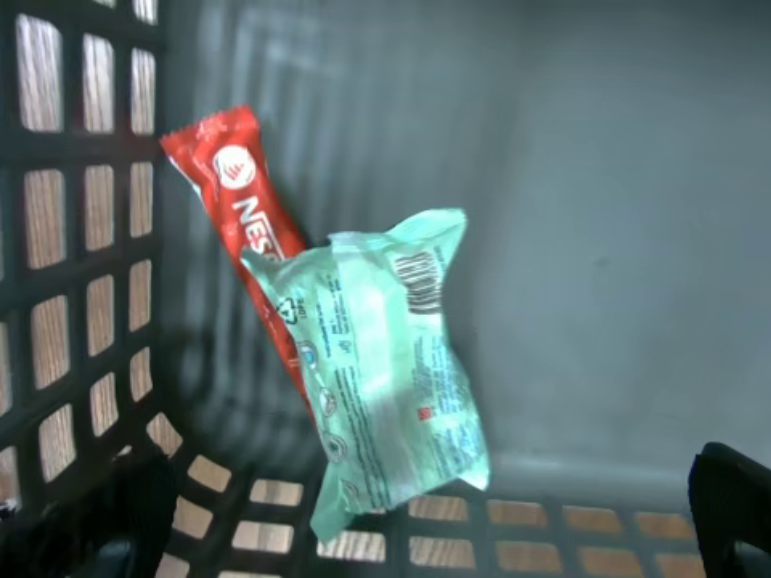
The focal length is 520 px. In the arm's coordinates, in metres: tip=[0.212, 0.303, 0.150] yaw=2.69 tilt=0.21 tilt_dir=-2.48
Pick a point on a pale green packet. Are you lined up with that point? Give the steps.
Pale green packet: pixel (354, 294)
Where the gripper would land: (408, 314)
Gap right in the picture ≈ -0.019 m
Gap up in the picture ≈ 0.007 m
Picture right, in the arm's axes = (cos(yaw), sin(yaw)) = (cos(2.69), sin(2.69)) = (-0.900, 0.436)
Picture up, in the arm's axes = (-sin(yaw), cos(yaw)) = (-0.436, -0.900)
Move = gap right × picture right + gap up × picture up = -0.019 × (-0.900, 0.436) + 0.007 × (-0.436, -0.900) = (0.014, -0.015) m
Goal = tip + move = (0.212, 0.303) + (0.014, -0.015) = (0.226, 0.288) m
Length of the move = √(0.014² + (-0.015)²) = 0.021 m
Lined up (within 0.02 m)? 0.021 ≥ 0.02, so no
